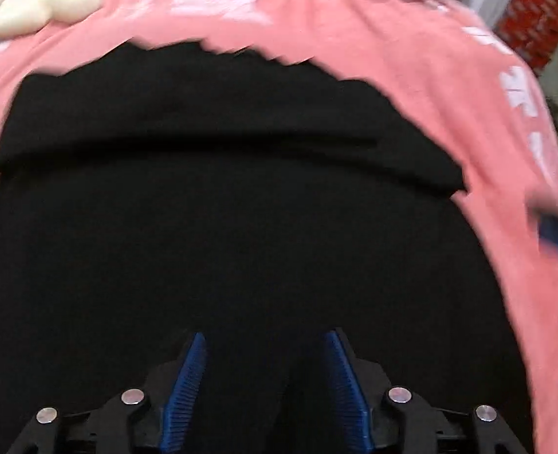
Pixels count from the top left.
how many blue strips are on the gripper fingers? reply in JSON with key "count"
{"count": 2}
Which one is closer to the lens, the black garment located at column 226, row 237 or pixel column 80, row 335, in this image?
pixel column 80, row 335
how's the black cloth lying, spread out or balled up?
spread out, far end folded over
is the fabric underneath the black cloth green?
No, it's pink with white patterns.
